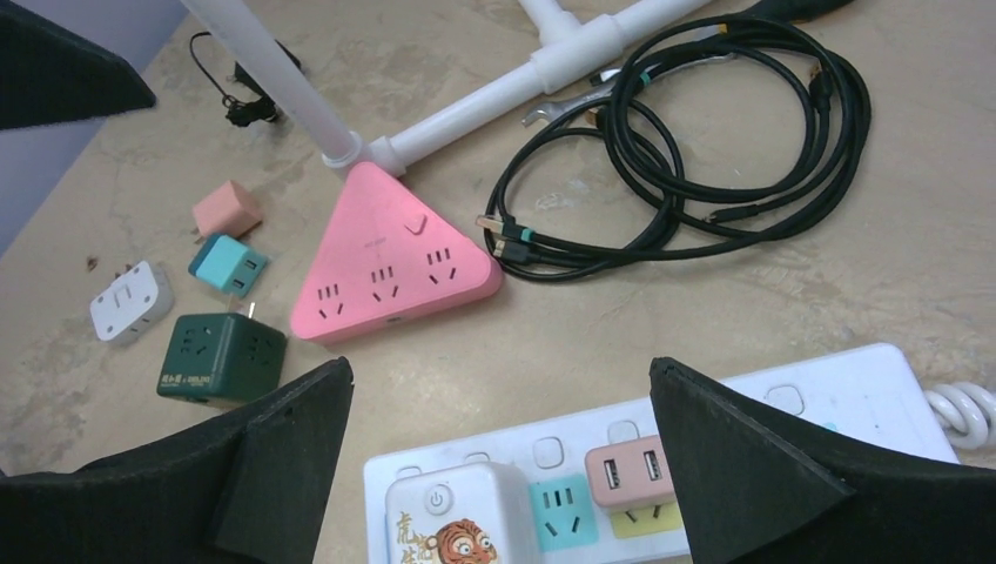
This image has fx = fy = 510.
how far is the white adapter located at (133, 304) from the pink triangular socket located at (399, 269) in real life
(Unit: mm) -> 258 millimeters
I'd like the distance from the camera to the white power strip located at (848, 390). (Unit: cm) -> 25 centimeters
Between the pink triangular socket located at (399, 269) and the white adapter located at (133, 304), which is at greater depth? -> The white adapter
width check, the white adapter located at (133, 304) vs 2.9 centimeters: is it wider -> Yep
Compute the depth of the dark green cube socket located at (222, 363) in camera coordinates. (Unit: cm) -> 33 centimeters
